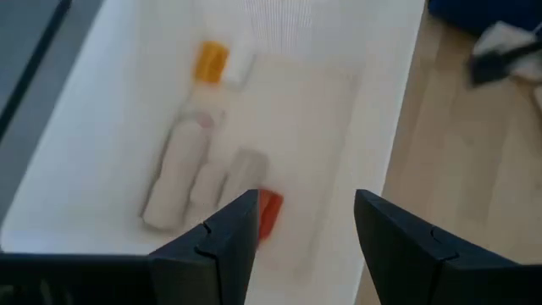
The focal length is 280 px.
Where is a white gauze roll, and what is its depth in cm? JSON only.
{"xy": [185, 153], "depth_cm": 41.0}
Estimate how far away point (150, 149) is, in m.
0.40
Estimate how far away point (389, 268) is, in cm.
7.7
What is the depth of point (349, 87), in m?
0.46
